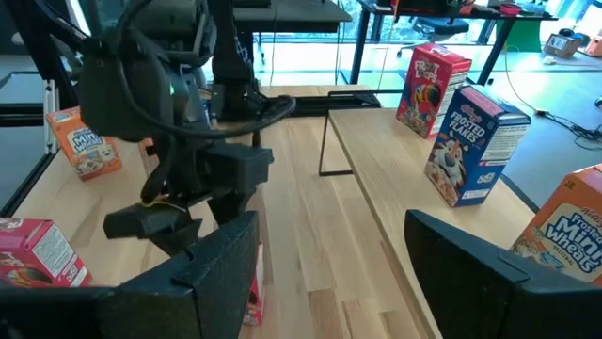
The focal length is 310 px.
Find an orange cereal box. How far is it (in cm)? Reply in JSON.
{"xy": [88, 149], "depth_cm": 53.6}
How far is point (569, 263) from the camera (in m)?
0.244
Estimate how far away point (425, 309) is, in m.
0.268
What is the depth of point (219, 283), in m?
0.071
